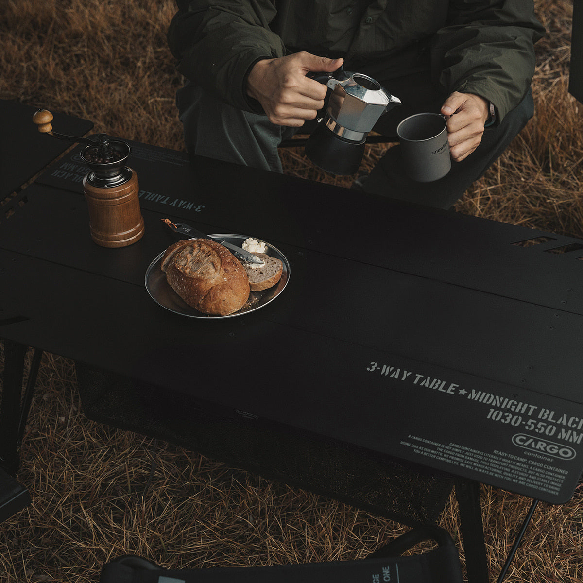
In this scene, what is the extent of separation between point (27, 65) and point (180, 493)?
284 cm

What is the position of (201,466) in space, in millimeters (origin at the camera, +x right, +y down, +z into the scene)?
(-269, 526, 1806)

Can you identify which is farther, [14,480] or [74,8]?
[74,8]

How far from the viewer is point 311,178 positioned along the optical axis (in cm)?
281

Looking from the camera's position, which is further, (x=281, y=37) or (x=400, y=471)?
(x=281, y=37)

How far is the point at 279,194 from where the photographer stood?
177cm

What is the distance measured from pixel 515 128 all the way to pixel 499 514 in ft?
4.04

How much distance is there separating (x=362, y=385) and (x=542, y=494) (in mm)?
392

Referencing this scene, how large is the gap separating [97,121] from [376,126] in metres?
1.54

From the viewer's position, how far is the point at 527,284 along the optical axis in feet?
4.91

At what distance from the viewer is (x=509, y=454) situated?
3.81ft

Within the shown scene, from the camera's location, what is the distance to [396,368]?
1.30m

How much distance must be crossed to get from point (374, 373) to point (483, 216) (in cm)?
158

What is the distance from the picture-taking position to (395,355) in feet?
4.34

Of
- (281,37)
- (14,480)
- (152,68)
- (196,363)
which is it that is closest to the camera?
(14,480)

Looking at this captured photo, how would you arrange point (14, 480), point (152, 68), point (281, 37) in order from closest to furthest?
point (14, 480) → point (281, 37) → point (152, 68)

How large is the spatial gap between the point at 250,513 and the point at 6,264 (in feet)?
3.08

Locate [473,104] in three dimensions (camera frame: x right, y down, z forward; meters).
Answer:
(0.51, -0.52, 1.67)

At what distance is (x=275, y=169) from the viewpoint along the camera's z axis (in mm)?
2217

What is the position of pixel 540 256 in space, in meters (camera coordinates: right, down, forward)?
(0.66, -0.09, 1.58)

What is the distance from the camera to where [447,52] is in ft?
6.40

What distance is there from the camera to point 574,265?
1.55 metres

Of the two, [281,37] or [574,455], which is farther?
[281,37]
